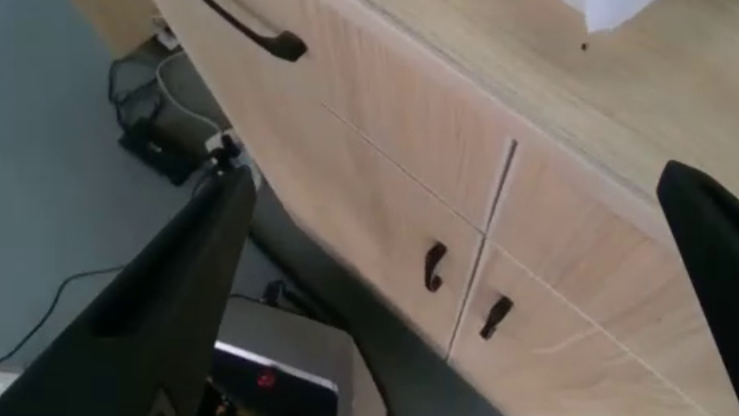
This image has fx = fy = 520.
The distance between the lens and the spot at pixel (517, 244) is 32.7 cm.
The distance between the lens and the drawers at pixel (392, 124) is 33.8 cm.
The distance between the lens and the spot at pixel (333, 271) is 116.6 cm.
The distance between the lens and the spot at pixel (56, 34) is 149.0 cm.
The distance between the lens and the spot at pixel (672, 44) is 23.9 cm.
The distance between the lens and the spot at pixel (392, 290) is 83.3 cm.
